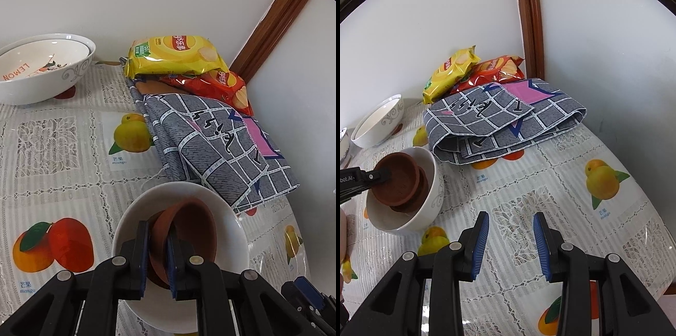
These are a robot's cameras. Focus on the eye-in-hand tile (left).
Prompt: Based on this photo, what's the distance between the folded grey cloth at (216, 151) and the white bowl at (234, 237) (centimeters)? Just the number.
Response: 9.2

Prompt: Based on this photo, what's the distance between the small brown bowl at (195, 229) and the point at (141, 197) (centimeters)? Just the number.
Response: 4.6

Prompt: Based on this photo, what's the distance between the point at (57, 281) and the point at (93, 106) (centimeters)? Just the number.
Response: 24.2

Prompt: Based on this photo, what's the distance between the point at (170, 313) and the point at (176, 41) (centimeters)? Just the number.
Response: 39.4

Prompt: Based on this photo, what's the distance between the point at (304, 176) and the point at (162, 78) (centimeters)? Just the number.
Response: 43.0

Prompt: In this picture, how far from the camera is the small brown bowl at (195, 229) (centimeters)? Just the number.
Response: 12.6

